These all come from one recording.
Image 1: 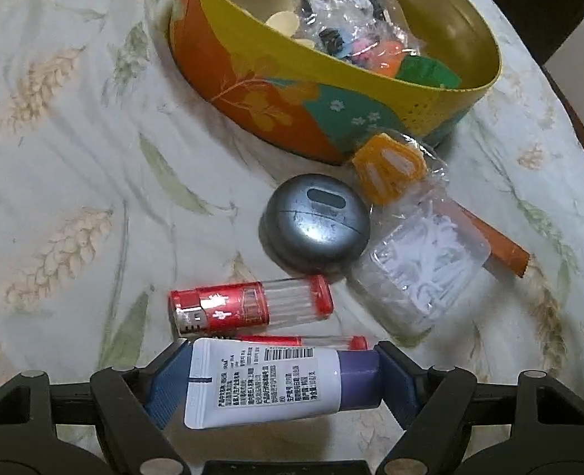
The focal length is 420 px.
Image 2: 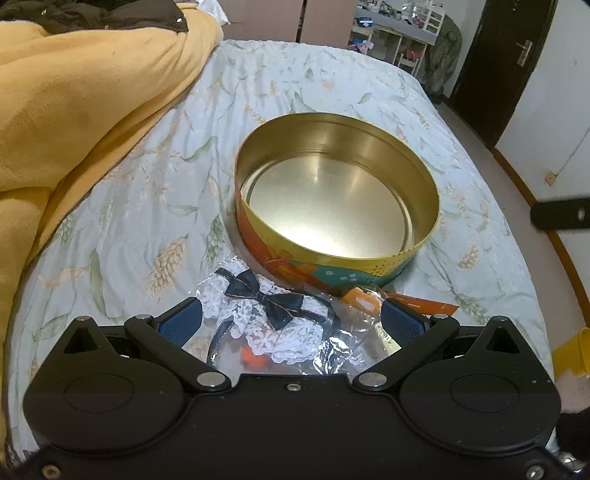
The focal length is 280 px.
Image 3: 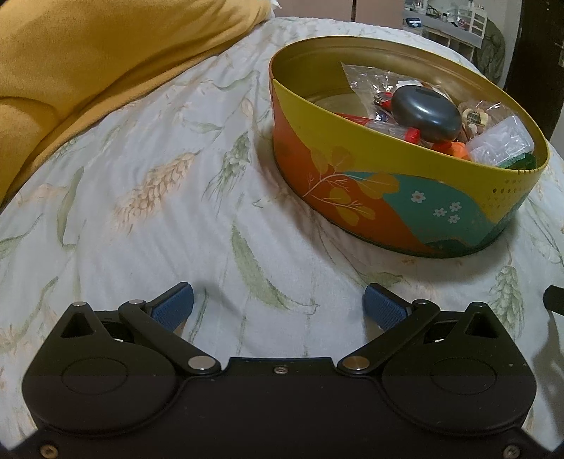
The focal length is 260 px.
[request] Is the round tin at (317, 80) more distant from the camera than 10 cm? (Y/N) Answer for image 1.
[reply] Y.
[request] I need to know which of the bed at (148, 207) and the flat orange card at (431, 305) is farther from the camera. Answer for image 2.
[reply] bed
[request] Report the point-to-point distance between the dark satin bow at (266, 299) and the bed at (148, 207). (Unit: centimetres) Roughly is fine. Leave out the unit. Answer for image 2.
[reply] 23
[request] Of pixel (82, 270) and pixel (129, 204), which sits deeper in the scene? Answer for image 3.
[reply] pixel (129, 204)
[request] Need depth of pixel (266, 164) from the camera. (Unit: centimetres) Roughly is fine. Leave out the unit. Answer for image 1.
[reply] 28
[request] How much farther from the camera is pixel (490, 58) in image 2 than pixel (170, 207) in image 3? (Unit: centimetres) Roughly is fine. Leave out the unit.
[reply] 157
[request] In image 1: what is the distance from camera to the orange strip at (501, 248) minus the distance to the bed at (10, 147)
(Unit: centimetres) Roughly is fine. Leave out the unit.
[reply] 9
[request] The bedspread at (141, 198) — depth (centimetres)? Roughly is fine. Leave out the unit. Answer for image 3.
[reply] 20
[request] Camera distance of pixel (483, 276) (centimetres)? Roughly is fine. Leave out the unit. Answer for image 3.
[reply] 15
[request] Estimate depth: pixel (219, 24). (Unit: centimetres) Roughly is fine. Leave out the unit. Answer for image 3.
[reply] 43
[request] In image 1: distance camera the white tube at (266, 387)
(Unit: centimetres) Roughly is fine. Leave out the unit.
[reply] 13
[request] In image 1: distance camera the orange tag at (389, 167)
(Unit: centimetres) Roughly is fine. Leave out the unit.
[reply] 25
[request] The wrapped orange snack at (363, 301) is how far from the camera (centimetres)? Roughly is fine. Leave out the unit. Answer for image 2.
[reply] 29
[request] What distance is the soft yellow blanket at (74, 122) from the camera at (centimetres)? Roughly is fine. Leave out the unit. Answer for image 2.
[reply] 31
